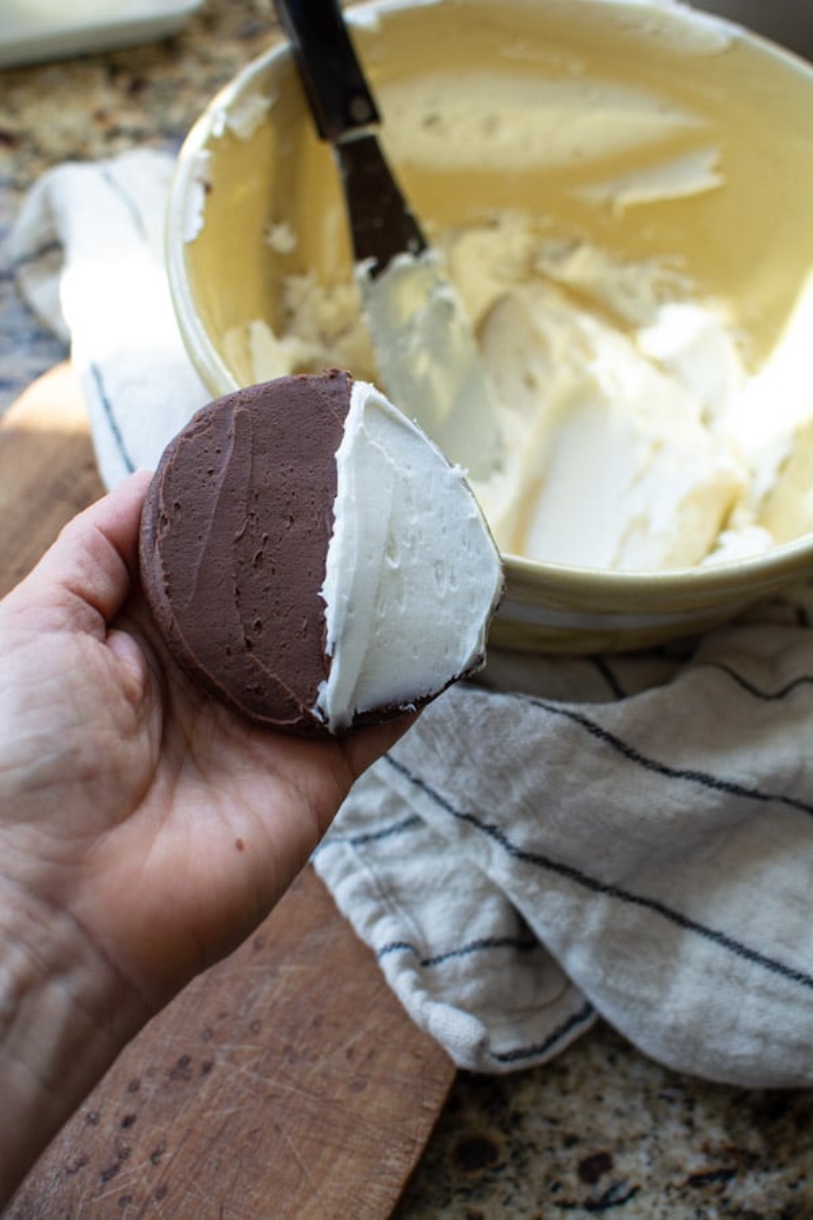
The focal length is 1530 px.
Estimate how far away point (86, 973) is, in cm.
33.6
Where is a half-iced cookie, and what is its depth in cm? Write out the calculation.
Location: (317, 557)
Edges: (184, 427), (447, 685)
Size in the image = √((447 - 184)² + (685 - 427)²) = 368 px
Physical size ≈ 8.4 cm
Depth = focal length × physical size / size in the image = 1530 × 8.4 / 368 = 34.9 cm
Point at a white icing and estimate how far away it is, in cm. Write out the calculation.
Location: (401, 565)
Edges: (399, 411), (399, 701)
Size in the image = 701 - 411 = 290 px
Physical size ≈ 6.6 cm
Depth = focal length × physical size / size in the image = 1530 × 6.6 / 290 = 34.8 cm
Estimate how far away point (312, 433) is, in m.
0.353
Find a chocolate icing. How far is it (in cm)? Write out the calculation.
Location: (249, 544)
Edges: (239, 709), (263, 384)
Size in the image = √((263 - 239)² + (709 - 384)²) = 326 px
Physical size ≈ 7.4 cm
Depth = focal length × physical size / size in the image = 1530 × 7.4 / 326 = 34.7 cm
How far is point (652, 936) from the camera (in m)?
0.417
